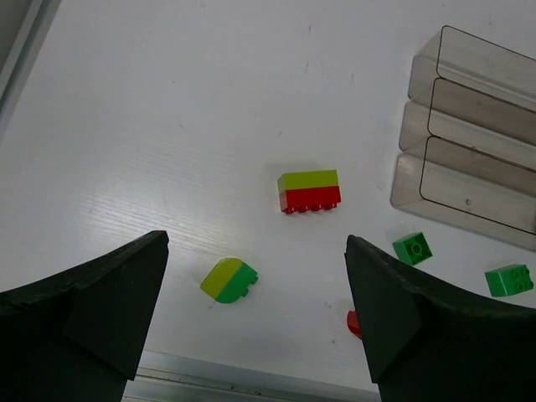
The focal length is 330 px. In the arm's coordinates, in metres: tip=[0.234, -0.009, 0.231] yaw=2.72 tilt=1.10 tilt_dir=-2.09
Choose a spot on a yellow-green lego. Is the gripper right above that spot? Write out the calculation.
Yellow-green lego: at (229, 278)
Going straight down, the gripper lands at: (224, 258)
Gap right in the picture ≈ 0.007 m
Gap up in the picture ≈ -0.020 m
Picture right, in the arm's axes = (cos(yaw), sin(yaw)) = (cos(2.72), sin(2.72)) = (-0.912, 0.409)
Picture up, in the arm's axes = (-sin(yaw), cos(yaw)) = (-0.409, -0.912)
Move = gap right × picture right + gap up × picture up = 0.007 × (-0.912, 0.409) + (-0.020) × (-0.409, -0.912) = (0.002, 0.021) m
Target = tip + move = (0.234, -0.009) + (0.002, 0.021) = (0.236, 0.012) m
Length of the move = √(0.002² + 0.021²) = 0.021 m
Lined up (within 0.02 m)? 0.021 ≥ 0.02, so no
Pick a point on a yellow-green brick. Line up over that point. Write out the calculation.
Yellow-green brick: at (298, 180)
Going straight down, the gripper lands at: (224, 258)
Gap right in the picture ≈ 0.078 m
Gap up in the picture ≈ 0.087 m
Picture right, in the arm's axes = (cos(yaw), sin(yaw)) = (cos(2.72), sin(2.72)) = (-0.912, 0.409)
Picture up, in the arm's axes = (-sin(yaw), cos(yaw)) = (-0.409, -0.912)
Move = gap right × picture right + gap up × picture up = 0.078 × (-0.912, 0.409) + 0.087 × (-0.409, -0.912) = (-0.107, -0.047) m
Target = tip + move = (0.234, -0.009) + (-0.107, -0.047) = (0.127, -0.056) m
Length of the move = √((-0.107)² + (-0.047)²) = 0.117 m
Already lined up (within 0.02 m)? 0.117 ≥ 0.02, so no
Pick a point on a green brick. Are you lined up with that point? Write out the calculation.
Green brick: at (511, 280)
Going straight down, the gripper lands at: (224, 258)
Gap right in the picture ≈ 0.361 m
Gap up in the picture ≈ -0.020 m
Picture right, in the arm's axes = (cos(yaw), sin(yaw)) = (cos(2.72), sin(2.72)) = (-0.912, 0.409)
Picture up, in the arm's axes = (-sin(yaw), cos(yaw)) = (-0.409, -0.912)
Move = gap right × picture right + gap up × picture up = 0.361 × (-0.912, 0.409) + (-0.020) × (-0.409, -0.912) = (-0.321, 0.166) m
Target = tip + move = (0.234, -0.009) + (-0.321, 0.166) = (-0.087, 0.157) m
Length of the move = √((-0.321)² + 0.166²) = 0.361 m
Lined up (within 0.02 m)? 0.361 ≥ 0.02, so no
